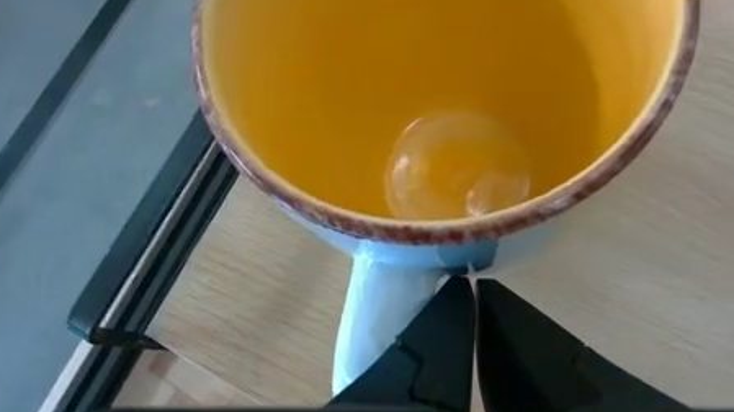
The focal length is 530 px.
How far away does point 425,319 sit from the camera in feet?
0.27

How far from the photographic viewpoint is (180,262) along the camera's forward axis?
201 mm

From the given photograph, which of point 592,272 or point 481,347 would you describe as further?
point 592,272

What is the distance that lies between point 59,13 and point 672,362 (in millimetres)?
1855

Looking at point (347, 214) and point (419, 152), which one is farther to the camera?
point (419, 152)

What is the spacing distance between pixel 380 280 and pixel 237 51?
0.05 meters

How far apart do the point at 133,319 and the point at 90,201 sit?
1.33 meters

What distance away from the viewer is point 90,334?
6.67 inches

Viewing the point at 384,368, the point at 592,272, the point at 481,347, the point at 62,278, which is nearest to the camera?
the point at 384,368

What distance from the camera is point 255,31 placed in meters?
0.11

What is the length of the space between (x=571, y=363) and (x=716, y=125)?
0.16m

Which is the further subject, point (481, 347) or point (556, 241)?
point (556, 241)

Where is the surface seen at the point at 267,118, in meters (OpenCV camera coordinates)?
(-0.019, -0.017, 0.107)

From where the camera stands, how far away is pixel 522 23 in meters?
0.12

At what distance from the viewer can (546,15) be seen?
0.377ft

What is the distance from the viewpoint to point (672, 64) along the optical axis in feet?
0.25

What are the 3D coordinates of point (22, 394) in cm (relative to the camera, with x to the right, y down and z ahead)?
(-75.1, 41.5, 123.8)

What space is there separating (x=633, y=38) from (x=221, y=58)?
0.249 feet

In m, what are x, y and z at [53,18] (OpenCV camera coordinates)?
(-0.894, -0.538, 1.615)

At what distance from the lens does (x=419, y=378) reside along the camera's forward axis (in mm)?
64

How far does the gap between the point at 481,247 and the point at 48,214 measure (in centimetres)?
153.7

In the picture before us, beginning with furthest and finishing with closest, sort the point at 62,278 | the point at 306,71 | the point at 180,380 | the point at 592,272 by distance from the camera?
the point at 62,278, the point at 180,380, the point at 592,272, the point at 306,71

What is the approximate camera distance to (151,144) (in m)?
1.39
